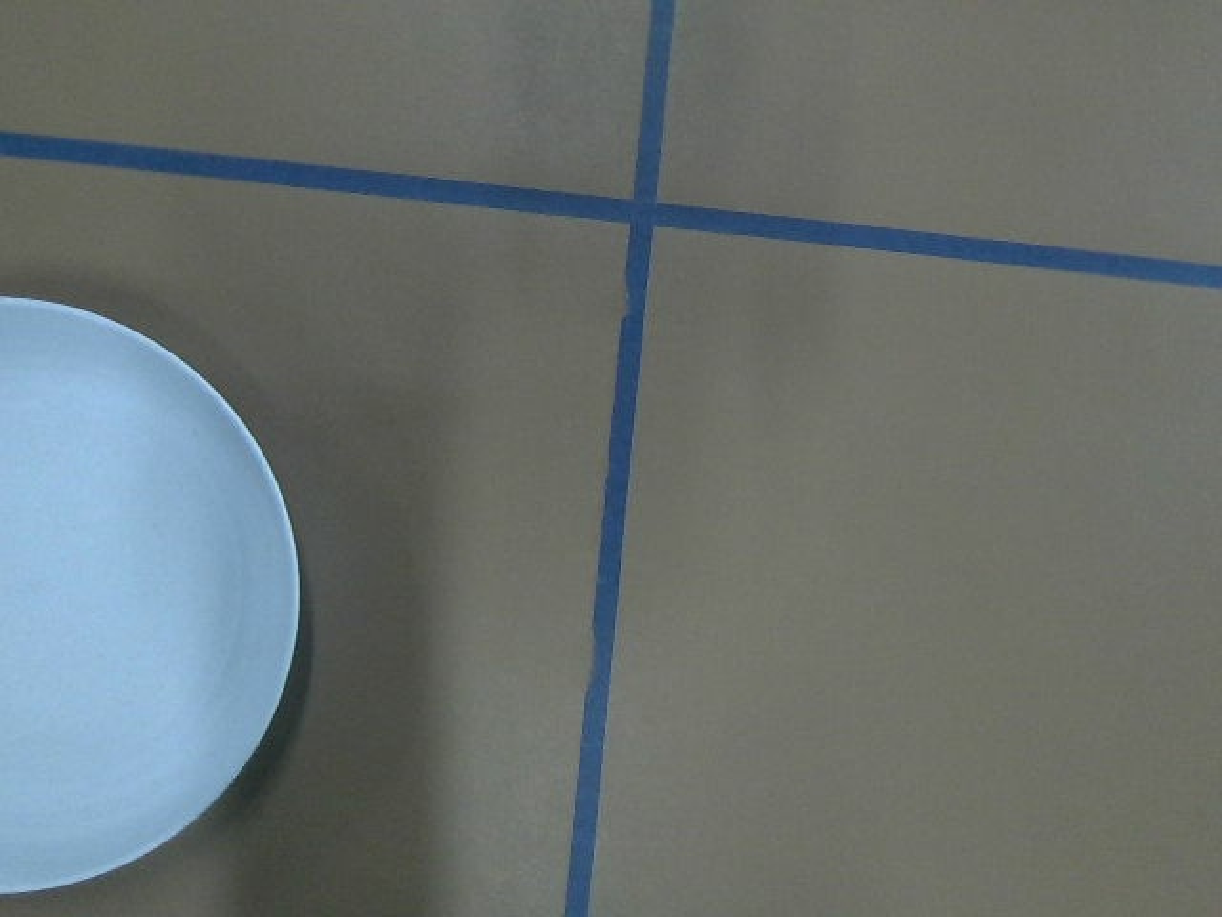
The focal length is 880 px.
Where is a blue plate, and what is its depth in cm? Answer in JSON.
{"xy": [149, 558], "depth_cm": 36.3}
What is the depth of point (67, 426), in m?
0.359
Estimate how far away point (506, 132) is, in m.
0.373
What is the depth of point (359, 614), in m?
0.370
